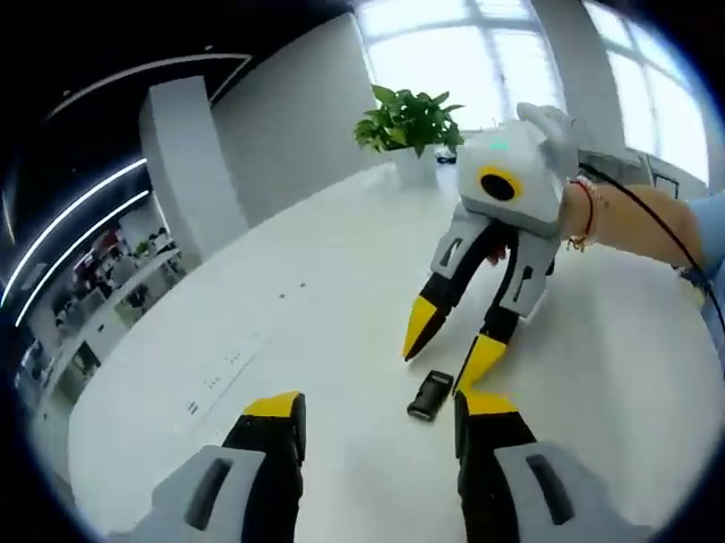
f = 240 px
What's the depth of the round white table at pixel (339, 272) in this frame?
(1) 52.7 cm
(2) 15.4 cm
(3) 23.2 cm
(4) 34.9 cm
4
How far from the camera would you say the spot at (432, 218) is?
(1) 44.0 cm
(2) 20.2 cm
1
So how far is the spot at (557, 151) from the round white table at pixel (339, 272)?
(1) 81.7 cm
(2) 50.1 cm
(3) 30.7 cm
3
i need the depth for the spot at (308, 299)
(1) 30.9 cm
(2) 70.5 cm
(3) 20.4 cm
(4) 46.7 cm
1
